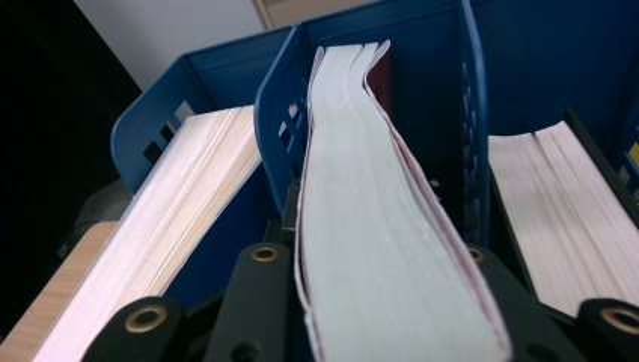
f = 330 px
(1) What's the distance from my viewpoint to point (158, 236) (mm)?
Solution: 138 mm
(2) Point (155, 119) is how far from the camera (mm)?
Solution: 186 mm
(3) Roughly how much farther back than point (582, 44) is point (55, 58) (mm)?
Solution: 1007 mm
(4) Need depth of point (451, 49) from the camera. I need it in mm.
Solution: 172 mm
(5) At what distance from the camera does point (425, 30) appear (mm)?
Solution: 169 mm
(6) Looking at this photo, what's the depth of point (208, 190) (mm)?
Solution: 149 mm
